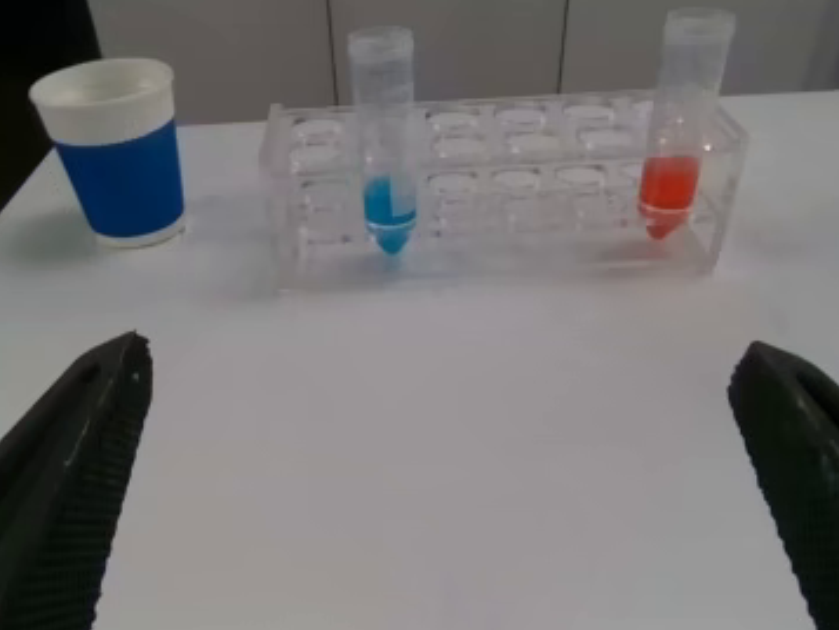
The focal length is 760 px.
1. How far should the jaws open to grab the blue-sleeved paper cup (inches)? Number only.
2.5
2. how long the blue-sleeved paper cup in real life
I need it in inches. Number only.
4.2
